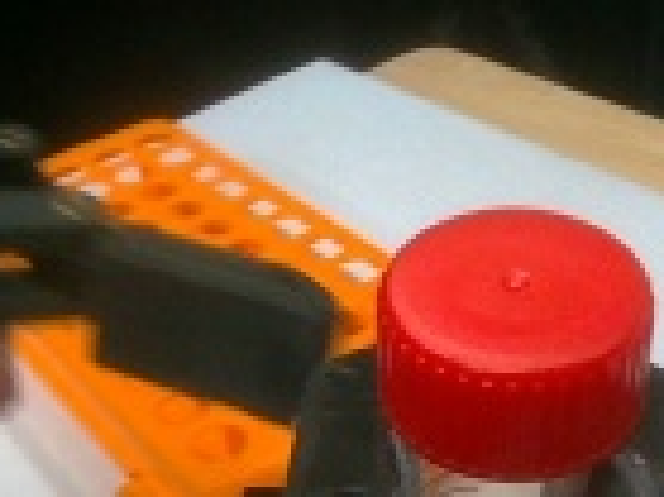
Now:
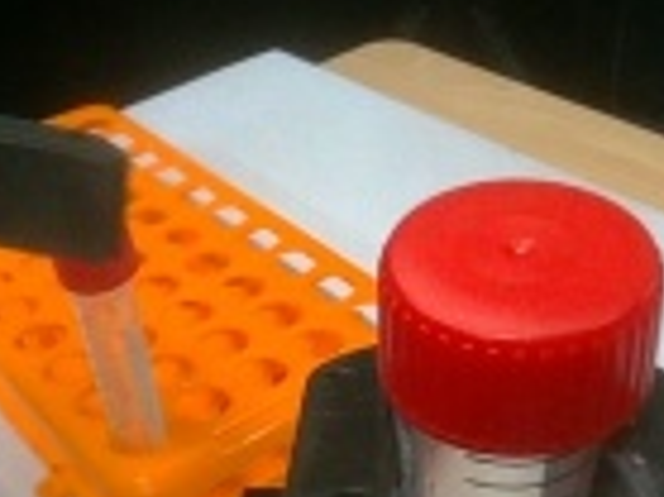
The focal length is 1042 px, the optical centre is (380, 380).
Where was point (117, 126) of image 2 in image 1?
[175, 139]
